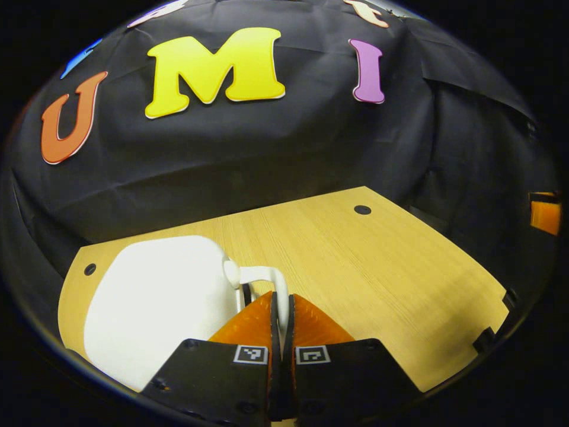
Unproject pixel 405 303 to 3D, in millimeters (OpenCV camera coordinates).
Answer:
(228, 194, 263)

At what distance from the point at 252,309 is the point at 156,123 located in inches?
19.13

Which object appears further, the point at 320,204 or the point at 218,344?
the point at 320,204

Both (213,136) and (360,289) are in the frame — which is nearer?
(360,289)

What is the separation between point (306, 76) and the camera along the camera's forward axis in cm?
39.0

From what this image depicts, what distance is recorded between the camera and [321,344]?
0.071 meters

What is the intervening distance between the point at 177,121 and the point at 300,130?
32.8 cm

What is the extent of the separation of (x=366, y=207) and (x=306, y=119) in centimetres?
35.2

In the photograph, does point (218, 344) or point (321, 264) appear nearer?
point (218, 344)

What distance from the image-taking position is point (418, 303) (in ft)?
0.833

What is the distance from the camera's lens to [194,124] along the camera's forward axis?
371mm

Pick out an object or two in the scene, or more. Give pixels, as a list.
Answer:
- white suitcase (157,302)

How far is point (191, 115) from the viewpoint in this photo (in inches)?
14.04

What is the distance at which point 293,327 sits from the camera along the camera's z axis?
3.57 inches

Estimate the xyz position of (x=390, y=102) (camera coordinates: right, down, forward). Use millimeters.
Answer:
(379, -458, 484)

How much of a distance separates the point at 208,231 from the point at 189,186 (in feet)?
0.483

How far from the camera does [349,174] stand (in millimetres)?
614

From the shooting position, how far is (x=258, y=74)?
34.7 centimetres
